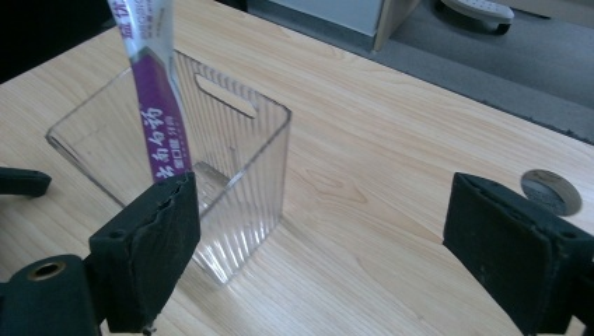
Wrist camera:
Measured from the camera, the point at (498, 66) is 133.9 centimetres away.
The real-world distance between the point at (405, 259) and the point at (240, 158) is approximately 15.0 centimetres.
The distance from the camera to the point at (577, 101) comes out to 121.5 centimetres.
